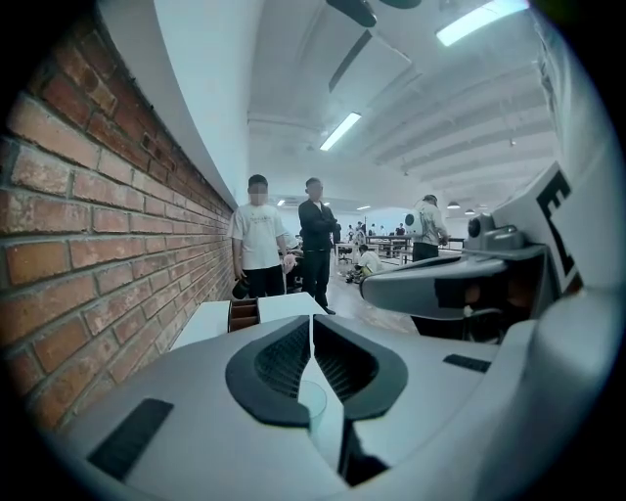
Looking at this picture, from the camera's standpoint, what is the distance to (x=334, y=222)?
5.236 feet

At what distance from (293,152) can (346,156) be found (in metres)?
1.40

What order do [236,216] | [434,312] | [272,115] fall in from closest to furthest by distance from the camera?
[434,312] < [236,216] < [272,115]

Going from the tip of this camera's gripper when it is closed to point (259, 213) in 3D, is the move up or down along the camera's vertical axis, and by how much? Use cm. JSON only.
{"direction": "up", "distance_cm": 34.0}

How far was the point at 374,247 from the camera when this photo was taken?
146.18 inches

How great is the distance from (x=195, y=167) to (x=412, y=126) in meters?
3.66

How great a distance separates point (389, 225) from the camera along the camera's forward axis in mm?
4283

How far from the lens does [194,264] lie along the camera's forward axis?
0.62m

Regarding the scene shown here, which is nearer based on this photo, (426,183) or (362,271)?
(362,271)

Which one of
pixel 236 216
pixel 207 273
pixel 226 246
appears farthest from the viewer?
pixel 226 246

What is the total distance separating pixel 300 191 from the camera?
11.434ft

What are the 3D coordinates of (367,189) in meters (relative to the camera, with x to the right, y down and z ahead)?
(1.620, -1.611, 3.877)

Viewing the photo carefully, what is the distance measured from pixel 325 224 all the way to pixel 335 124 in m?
1.96

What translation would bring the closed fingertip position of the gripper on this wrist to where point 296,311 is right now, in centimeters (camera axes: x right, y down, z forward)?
(-6.9, 24.6, 52.1)

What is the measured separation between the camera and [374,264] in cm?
281.6

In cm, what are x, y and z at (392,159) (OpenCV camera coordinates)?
(226.2, -236.3, 338.8)

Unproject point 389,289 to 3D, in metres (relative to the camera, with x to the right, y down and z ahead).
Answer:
(0.058, 0.032, 0.097)

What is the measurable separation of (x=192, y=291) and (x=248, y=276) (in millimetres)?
683

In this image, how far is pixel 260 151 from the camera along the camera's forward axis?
112.52 inches

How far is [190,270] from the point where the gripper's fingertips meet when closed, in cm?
73.2

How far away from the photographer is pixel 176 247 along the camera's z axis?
1.502 ft

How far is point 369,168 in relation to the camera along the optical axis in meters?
3.75

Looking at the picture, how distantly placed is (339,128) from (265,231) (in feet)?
6.95

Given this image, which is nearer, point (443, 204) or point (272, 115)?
point (272, 115)

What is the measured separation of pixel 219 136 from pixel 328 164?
3437 millimetres

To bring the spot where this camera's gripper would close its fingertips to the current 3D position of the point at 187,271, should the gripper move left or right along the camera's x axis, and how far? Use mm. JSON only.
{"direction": "left", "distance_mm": 554}

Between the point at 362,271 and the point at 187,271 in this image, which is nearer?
the point at 187,271
